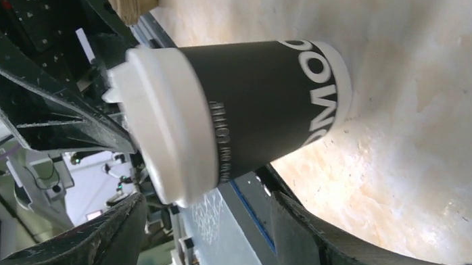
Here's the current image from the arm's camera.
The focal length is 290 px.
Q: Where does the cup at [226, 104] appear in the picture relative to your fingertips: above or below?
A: Above.
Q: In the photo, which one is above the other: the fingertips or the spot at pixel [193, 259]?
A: The fingertips.
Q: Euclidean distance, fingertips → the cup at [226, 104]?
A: 0.049 metres.
